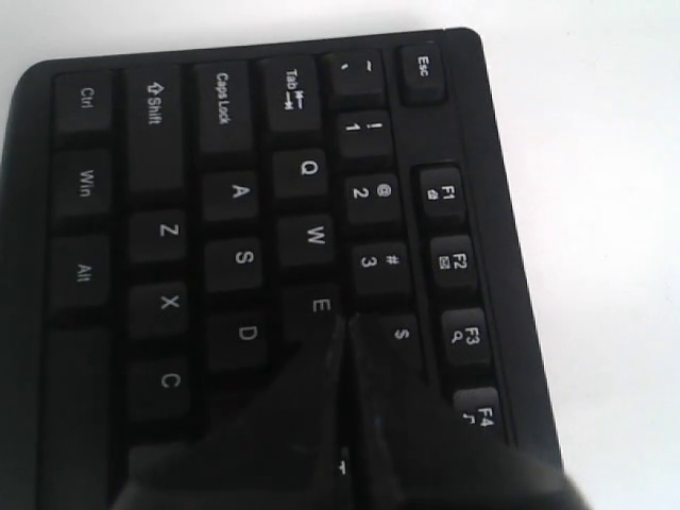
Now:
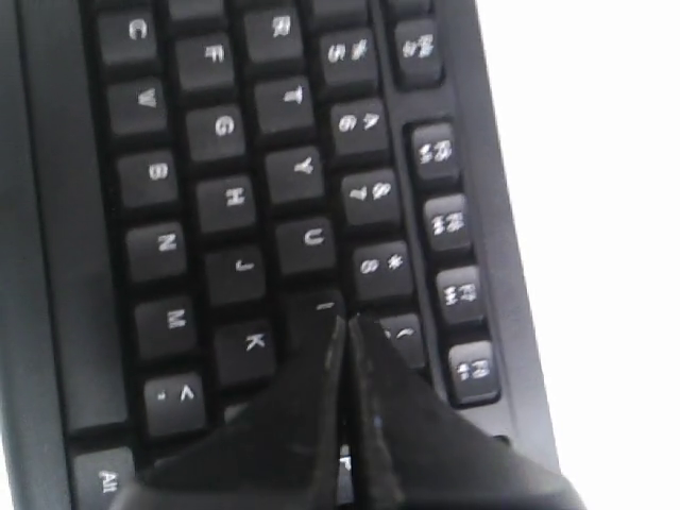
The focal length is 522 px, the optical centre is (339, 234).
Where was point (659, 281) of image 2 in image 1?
out of view
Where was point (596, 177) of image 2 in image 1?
out of view
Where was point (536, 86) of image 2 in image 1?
[607, 426]
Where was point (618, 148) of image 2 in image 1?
out of view
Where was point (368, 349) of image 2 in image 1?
on the gripper
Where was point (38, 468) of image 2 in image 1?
out of view
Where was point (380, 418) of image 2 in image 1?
on the gripper
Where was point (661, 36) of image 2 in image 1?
out of view
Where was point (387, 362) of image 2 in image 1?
on the gripper
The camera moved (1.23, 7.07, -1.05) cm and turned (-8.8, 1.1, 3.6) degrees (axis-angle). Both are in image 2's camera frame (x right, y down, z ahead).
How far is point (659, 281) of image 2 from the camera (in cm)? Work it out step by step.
In image 1: out of view, so can't triangulate
Depth ~ 16.1 cm
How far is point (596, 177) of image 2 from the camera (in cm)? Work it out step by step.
In image 1: out of view, so can't triangulate
Depth ~ 16.2 cm
